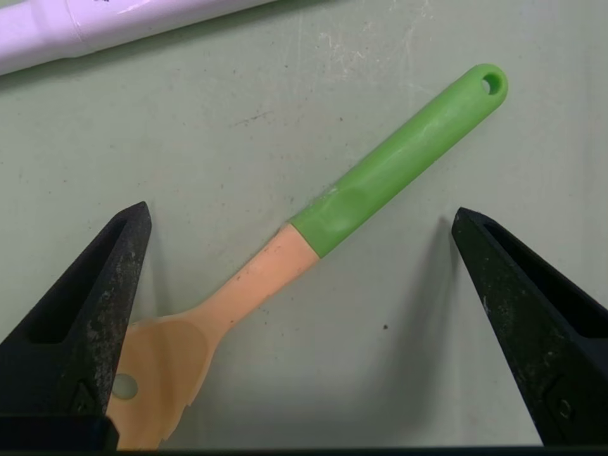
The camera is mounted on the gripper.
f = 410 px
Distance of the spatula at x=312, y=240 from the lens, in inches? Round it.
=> 5
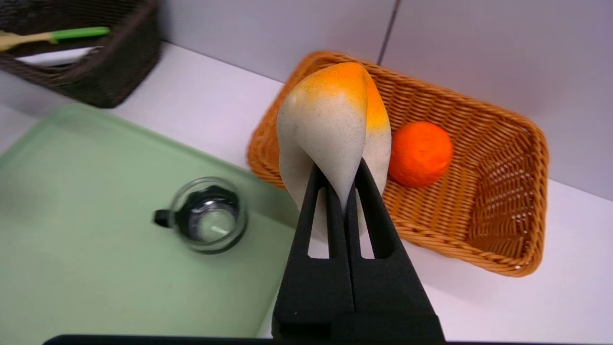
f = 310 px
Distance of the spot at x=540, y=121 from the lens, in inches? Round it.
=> 14
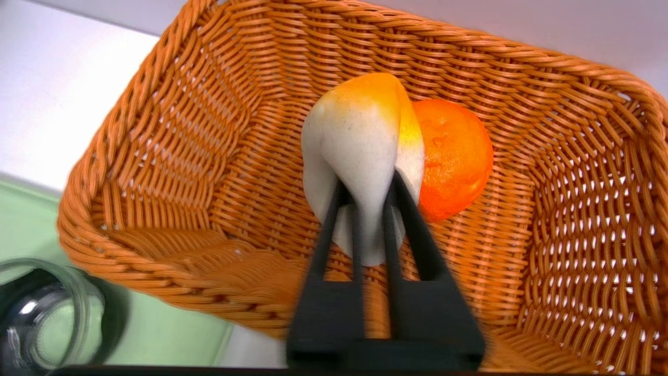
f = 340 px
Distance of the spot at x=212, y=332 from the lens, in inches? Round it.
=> 9
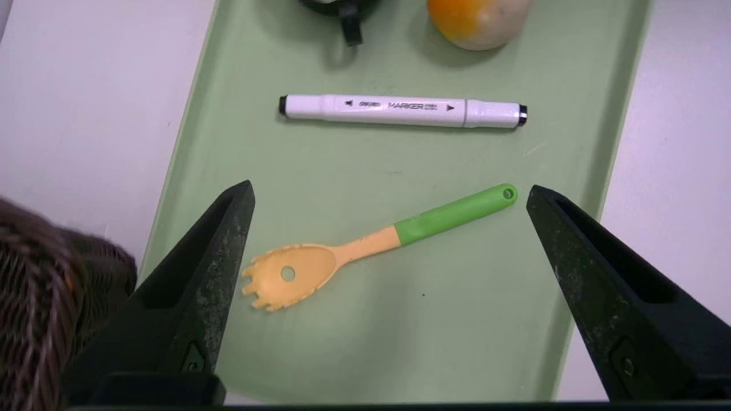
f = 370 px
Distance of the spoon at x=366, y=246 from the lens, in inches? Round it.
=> 9
